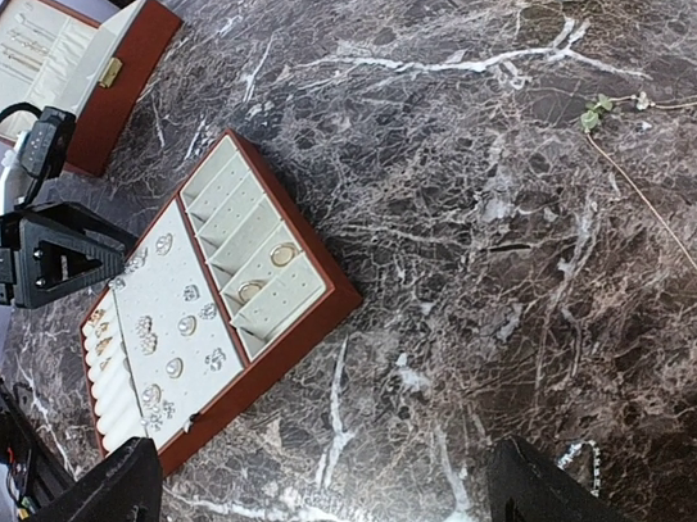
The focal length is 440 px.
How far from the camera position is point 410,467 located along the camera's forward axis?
16.7 cm

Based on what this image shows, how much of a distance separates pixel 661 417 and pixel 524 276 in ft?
0.26

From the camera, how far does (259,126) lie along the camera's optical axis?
296mm

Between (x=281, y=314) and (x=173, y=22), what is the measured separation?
18.11 inches

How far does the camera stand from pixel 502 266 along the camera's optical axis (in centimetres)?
17.4

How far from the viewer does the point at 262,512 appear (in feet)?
0.65

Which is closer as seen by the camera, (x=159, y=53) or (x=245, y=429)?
(x=245, y=429)

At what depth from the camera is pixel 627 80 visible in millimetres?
161

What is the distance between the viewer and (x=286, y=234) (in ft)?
0.72

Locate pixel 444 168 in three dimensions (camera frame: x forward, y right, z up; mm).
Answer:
(203, 46, 43)

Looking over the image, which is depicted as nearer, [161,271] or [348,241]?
[348,241]

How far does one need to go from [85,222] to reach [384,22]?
0.899ft

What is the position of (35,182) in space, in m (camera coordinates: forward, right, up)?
(0.268, -0.234, 0.057)

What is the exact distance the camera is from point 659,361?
12.8cm

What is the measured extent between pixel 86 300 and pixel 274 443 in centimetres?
27.7

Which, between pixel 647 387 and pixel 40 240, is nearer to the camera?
pixel 647 387

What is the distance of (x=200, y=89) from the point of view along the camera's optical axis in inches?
14.59

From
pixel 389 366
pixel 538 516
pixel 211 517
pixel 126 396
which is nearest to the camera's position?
pixel 538 516

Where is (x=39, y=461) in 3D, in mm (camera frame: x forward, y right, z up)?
(352, -322, -217)

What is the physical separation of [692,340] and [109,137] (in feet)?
1.79

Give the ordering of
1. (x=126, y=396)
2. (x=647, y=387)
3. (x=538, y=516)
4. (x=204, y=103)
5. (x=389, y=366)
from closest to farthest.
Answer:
(x=538, y=516), (x=647, y=387), (x=389, y=366), (x=126, y=396), (x=204, y=103)

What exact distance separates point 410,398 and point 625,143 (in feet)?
0.46

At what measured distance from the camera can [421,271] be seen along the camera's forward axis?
0.19 m
